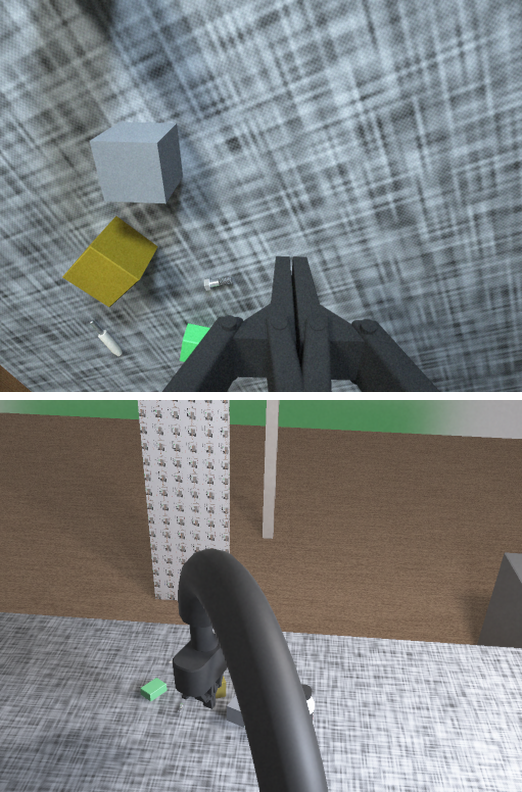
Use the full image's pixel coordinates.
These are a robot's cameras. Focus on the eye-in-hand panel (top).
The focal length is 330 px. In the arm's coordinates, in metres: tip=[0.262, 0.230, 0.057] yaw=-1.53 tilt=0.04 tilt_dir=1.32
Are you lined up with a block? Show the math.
Block: pixel (112, 262)
Going straight down, the gripper lands at: (287, 167)
Offset right in the image ~ -0.117 m
Offset up in the image ~ -0.058 m
Image right, in the arm's axes = (cos(yaw), sin(yaw)) = (cos(-1.53), sin(-1.53)) = (0.041, -0.999)
Image up, in the arm's axes = (-sin(yaw), cos(yaw)) = (0.999, 0.041)
Move = offset right * image right + offset up * image up = -0.117 * (0.041, -0.999) + (-0.058) * (0.999, 0.041) = (-0.063, 0.115) m
Goal = tip + move = (0.262, 0.230) + (-0.063, 0.115) = (0.199, 0.345) m
Distance to move = sqrt((-0.063)**2 + 0.115**2) = 0.131 m
Lined up (within 0.02 m)? 0.131 >= 0.02, so no
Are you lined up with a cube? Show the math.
Cube: pixel (138, 161)
Going straight down, the gripper lands at: (287, 167)
Offset right in the image ~ -0.087 m
Offset up in the image ~ 0.017 m
Image right, in the arm's axes = (cos(yaw), sin(yaw)) = (cos(-1.53), sin(-1.53)) = (0.041, -0.999)
Image up, in the arm's axes = (-sin(yaw), cos(yaw)) = (0.999, 0.041)
Move = offset right * image right + offset up * image up = -0.087 * (0.041, -0.999) + 0.017 * (0.999, 0.041) = (0.013, 0.088) m
Goal = tip + move = (0.262, 0.230) + (0.013, 0.088) = (0.275, 0.318) m
Distance to move = sqrt(0.013**2 + 0.088**2) = 0.089 m
Lined up (within 0.02 m)? 0.089 >= 0.02, so no
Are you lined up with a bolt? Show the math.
Bolt: pixel (216, 282)
Going straight down, the gripper lands at: (287, 167)
Offset right in the image ~ -0.054 m
Offset up in the image ~ -0.103 m
Image right, in the arm's axes = (cos(yaw), sin(yaw)) = (cos(-1.53), sin(-1.53)) = (0.041, -0.999)
Image up, in the arm's axes = (-sin(yaw), cos(yaw)) = (0.999, 0.041)
Move = offset right * image right + offset up * image up = -0.054 * (0.041, -0.999) + (-0.103) * (0.999, 0.041) = (-0.105, 0.050) m
Goal = tip + move = (0.262, 0.230) + (-0.105, 0.050) = (0.157, 0.280) m
Distance to move = sqrt((-0.105)**2 + 0.050**2) = 0.116 m
Lined up (within 0.02 m)? 0.116 >= 0.02, so no
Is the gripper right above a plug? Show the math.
Plug: pixel (107, 339)
Going straight down, the gripper lands at: (287, 167)
Offset right in the image ~ -0.164 m
Offset up in the image ~ -0.182 m
Image right, in the arm's axes = (cos(yaw), sin(yaw)) = (cos(-1.53), sin(-1.53)) = (0.041, -0.999)
Image up, in the arm's axes = (-sin(yaw), cos(yaw)) = (0.999, 0.041)
Move = offset right * image right + offset up * image up = -0.164 * (0.041, -0.999) + (-0.182) * (0.999, 0.041) = (-0.189, 0.156) m
Goal = tip + move = (0.262, 0.230) + (-0.189, 0.156) = (0.073, 0.386) m
Distance to move = sqrt((-0.189)**2 + 0.156**2) = 0.245 m
Lined up (within 0.02 m)? 0.245 >= 0.02, so no
